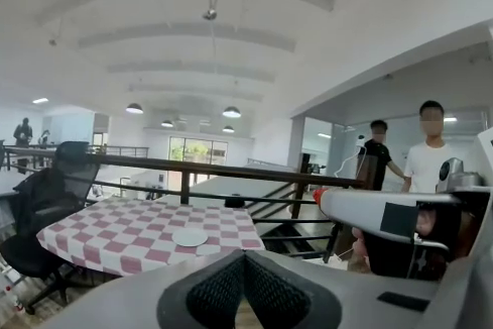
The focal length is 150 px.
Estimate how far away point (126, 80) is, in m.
3.836
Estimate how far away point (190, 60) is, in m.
3.446
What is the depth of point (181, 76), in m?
4.116
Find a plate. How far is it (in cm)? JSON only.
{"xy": [191, 237], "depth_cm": 61.5}
